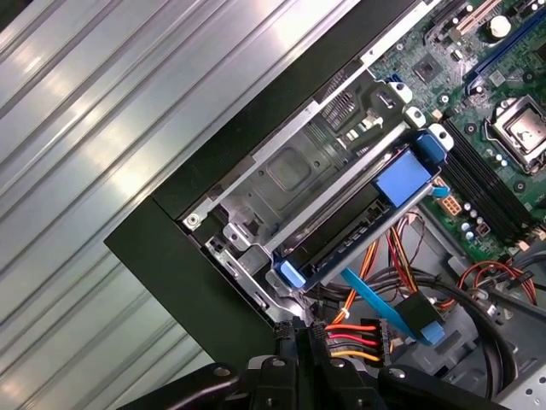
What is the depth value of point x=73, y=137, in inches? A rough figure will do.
14 in
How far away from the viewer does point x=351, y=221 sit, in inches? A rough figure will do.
8 in
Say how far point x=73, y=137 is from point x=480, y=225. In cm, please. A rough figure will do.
42 cm
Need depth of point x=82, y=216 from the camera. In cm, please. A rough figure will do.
35 cm
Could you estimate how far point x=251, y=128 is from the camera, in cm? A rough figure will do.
17 cm
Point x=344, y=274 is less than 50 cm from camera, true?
Yes
